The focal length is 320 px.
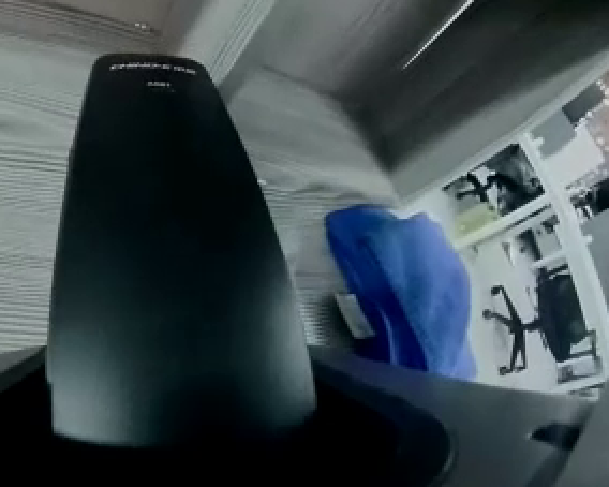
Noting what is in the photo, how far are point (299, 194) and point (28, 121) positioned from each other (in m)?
0.181

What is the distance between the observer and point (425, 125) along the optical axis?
1.083 feet

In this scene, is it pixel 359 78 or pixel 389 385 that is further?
pixel 359 78

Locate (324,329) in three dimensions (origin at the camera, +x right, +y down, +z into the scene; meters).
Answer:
(0.013, 0.051, 0.203)

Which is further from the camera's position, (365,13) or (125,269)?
(365,13)

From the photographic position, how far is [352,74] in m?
0.335

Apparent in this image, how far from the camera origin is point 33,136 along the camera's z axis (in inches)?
4.47

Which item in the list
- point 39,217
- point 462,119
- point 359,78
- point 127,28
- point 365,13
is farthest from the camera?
point 359,78

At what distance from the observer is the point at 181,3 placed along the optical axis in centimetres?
17.4

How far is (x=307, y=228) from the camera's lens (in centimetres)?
22.7

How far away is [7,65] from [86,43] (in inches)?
2.37

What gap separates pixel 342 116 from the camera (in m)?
0.341

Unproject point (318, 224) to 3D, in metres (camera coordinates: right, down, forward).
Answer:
(0.010, -0.013, 0.237)

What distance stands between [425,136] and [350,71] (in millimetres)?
101

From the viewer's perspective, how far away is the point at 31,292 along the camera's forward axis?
0.318 ft

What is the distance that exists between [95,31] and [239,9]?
5.27 inches

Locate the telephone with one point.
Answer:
(170, 260)

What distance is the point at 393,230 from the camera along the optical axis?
0.229 m
